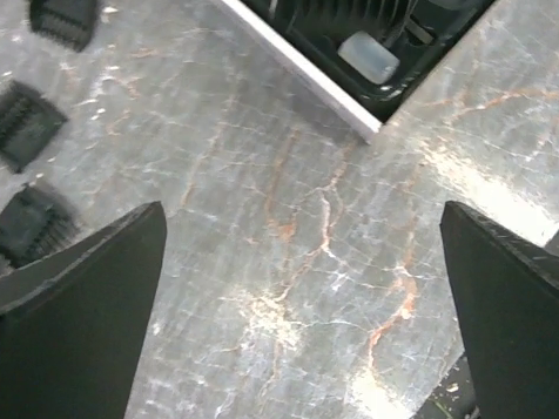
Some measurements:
1. If a crop mistakenly cut the black comb attachment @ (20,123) out of the photo, which half was removed, left or right?
Left.
2. If the image were flipped top to bottom before planning, on which side, right or left, would the black comb attachment appear?
Left.
